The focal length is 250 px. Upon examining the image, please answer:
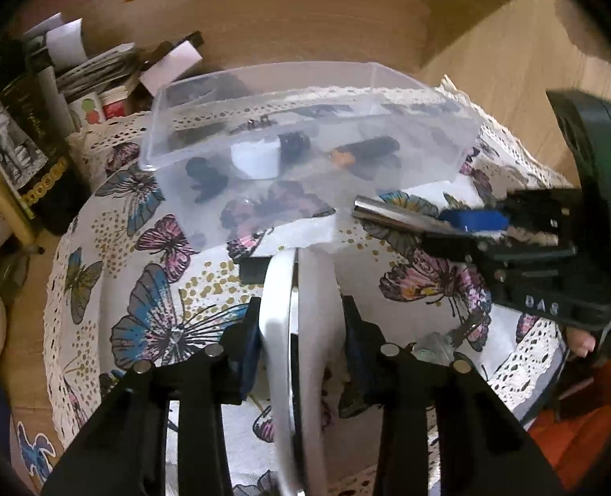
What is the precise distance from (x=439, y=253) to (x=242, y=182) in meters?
0.13

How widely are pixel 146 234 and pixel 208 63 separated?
10.73 inches

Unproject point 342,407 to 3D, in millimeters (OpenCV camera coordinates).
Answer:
(18, 78, 101)

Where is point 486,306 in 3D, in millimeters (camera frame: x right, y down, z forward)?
(126, 42, 134)

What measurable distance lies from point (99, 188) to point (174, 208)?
146 mm

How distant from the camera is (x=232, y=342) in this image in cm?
8.4

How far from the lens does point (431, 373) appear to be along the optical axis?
6.8 centimetres

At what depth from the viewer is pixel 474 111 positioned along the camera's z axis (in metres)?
0.30

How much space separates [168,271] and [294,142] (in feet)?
0.35

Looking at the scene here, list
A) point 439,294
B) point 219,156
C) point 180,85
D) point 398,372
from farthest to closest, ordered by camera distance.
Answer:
point 180,85
point 439,294
point 219,156
point 398,372

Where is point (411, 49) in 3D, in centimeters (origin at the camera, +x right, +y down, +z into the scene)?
(21.1, -38.9, 33.2)

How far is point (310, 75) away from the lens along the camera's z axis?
230mm

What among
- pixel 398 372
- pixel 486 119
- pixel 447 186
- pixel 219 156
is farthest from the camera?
pixel 486 119

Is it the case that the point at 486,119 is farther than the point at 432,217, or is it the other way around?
the point at 486,119

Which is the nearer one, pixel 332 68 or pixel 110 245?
pixel 110 245

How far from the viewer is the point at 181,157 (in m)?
0.09

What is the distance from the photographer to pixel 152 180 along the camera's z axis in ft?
0.59

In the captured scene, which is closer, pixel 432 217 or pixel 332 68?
pixel 432 217

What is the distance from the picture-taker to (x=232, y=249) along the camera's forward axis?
14.9 centimetres

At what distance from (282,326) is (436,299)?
103mm

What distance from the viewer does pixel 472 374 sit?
0.06 metres

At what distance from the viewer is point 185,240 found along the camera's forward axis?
15.1 cm

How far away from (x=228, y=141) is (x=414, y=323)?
0.14 meters
